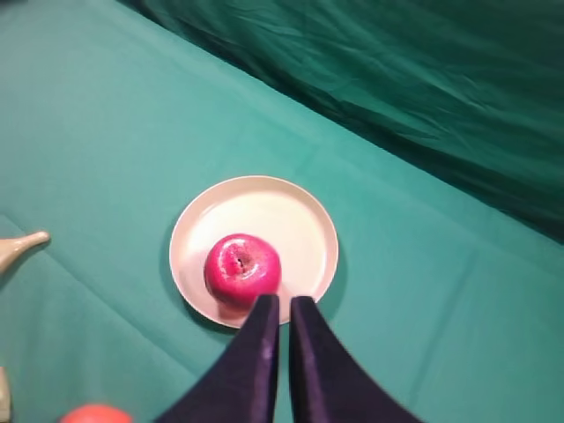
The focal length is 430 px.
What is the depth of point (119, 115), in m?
0.60
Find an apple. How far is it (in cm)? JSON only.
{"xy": [241, 268], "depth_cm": 41.1}
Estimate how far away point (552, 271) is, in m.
0.49
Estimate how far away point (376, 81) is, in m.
0.55
